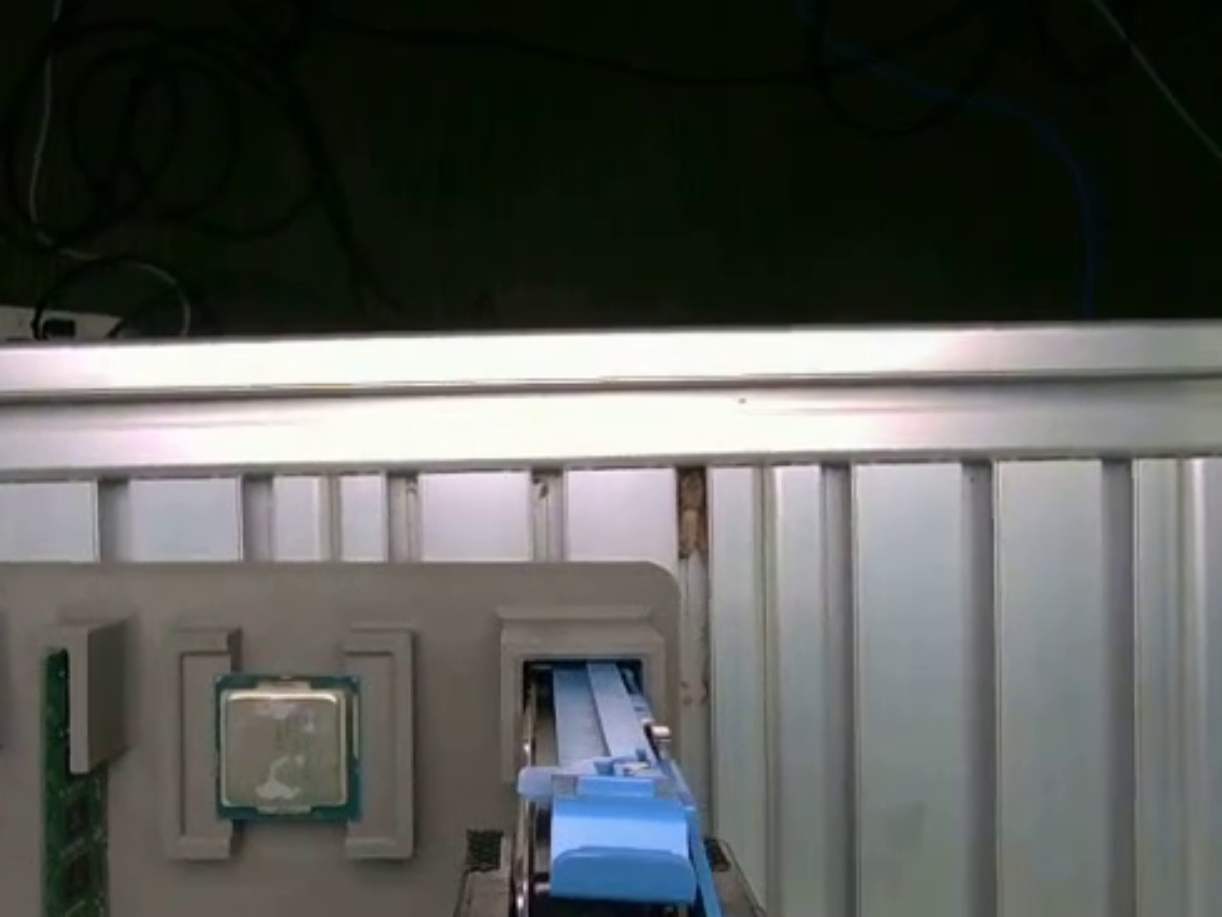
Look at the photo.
Prompt: Would the processor chip located at x=289, y=745 need a longer hook than the disk to pull it in to the camera?
Response: Yes.

Prompt: If the disk were perfectly sharp in this shot, would any blur on the processor chip located at x=289, y=745 come from it being behind the focus or in front of the focus?
Response: Behind the focus.

Prompt: Suppose someone at the camera is told the processor chip located at x=289, y=745 is leftward of the disk. Were they told the truth?
Response: Yes.

Prompt: Would a hand coming straight in from the right edge of the frame pass the processor chip located at x=289, y=745's horizontal position before reaching the disk's?
Response: No.

